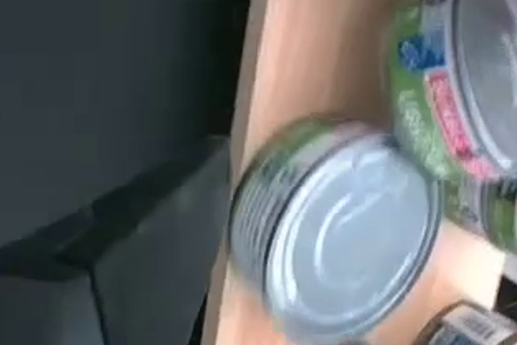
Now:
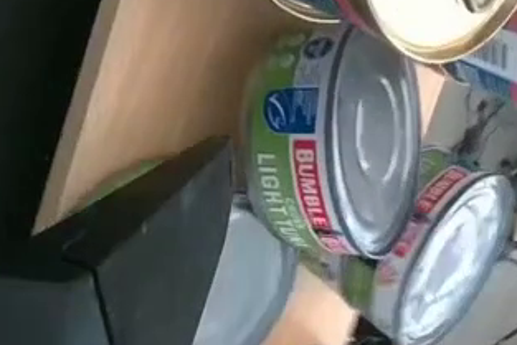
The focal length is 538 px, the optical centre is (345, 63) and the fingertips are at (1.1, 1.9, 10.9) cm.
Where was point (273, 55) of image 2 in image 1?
[399, 11]
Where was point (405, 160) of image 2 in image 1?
out of view
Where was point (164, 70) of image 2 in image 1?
[310, 40]
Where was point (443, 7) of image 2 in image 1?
out of view
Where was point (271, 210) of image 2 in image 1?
[416, 141]
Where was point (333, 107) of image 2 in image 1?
[459, 42]
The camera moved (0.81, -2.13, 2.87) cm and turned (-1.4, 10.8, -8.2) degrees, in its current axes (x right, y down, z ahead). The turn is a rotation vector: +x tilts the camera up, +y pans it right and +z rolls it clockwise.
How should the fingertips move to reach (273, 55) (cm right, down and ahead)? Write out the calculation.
In image 1: (399, 11)
Lens distortion: small
Corrected for the turn = (399, 11) rotated by (1.4, -10.8, 8.2) degrees = (305, -1)
Disparity in y = -1 - 55 = -56 px
Pixels from centre = -1 - 63 = -64 px
Depth = (focal length · move down - pixels from centre · move ahead) / disparity = (538 · (-2.13) - (-64) · 2.87) / (-56) = (-1145.94 - (-183.68)) / (-56) = -962.26 / (-56) = 17.2 cm
Right of the camera = (x - centre x) · depth / focal length = (273 - 345) · 17.2 / 538 = -2.3 cm
Down from the camera = (y - centre y) · depth / focal length = (55 - 63) · 17.2 / 538 = -0.3 cm
From the fingertips = (right, down, depth) - fingertips = (-2.3, -0.3, 17.2) - (1.1, 1.9, 10.9) = (-3.4, -2.2, 6.3) cm
Between the fingers? no
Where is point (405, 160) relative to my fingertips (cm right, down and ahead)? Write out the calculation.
In image 1: out of view, so can't triangulate
Depth by eye ≈ 20.6 cm
Right of the camera = (x - centre x) · depth / focal length = (405 - 345) · 20.6 / 538 = 2.3 cm
Down from the camera = (y - centre y) · depth / focal length = (160 - 63) · 20.6 / 538 = 3.7 cm
From the fingertips = (right, down, depth) - fingertips = (2.3, 3.7, 20.6) - (1.1, 1.9, 10.9) = (1.2, 1.8, 9.7) cm
Between the fingers? no
